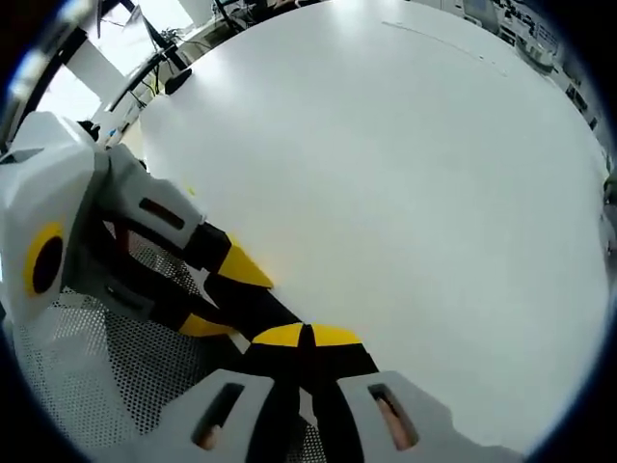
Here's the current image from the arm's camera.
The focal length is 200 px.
How far is the spot at pixel [177, 171] to the spot at pixel [449, 98], in m?
approx 0.356 m
For my depth test, please say which of the spot at pixel [196, 328] and the spot at pixel [429, 183] is the farther object.
The more distant is the spot at pixel [429, 183].
What's the range from the camera to the spot at pixel [161, 114], in m?
Roughly 0.315 m.
